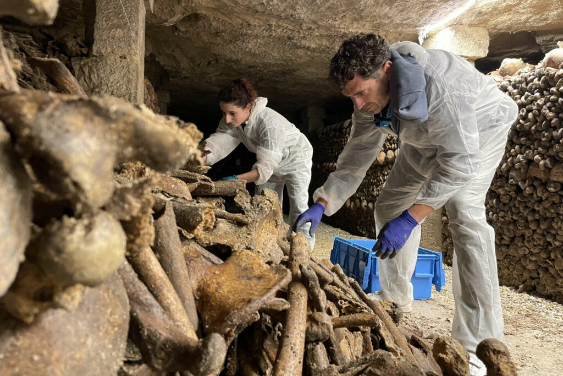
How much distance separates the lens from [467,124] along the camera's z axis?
176 centimetres

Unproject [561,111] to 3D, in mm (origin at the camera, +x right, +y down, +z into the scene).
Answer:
(2199, -601, 2914)

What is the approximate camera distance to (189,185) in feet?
3.49

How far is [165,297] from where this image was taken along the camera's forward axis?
55cm

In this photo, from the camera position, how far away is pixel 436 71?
181 centimetres

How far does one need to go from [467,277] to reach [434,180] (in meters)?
0.58

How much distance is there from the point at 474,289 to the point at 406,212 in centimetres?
56

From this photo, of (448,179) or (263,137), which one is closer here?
(448,179)

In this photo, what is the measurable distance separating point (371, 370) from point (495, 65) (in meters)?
5.46

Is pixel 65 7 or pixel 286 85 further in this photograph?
pixel 286 85

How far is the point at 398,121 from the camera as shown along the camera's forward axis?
1.93 m

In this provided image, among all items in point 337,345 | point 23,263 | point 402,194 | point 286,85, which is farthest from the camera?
point 286,85

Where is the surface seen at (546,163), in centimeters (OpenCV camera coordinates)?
(217, -20, 303)

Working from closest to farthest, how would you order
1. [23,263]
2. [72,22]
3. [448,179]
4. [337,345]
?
[23,263]
[337,345]
[448,179]
[72,22]

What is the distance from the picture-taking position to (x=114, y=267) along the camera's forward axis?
13.8 inches

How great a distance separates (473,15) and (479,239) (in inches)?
90.3

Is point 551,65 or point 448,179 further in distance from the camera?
point 551,65

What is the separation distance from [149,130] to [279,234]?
0.95 m

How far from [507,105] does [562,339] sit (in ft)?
5.25

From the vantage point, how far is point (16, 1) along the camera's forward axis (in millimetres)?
356

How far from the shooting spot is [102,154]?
0.33m

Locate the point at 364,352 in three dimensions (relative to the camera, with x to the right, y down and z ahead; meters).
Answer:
(0.24, 0.47, 1.07)

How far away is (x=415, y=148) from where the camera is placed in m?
2.24
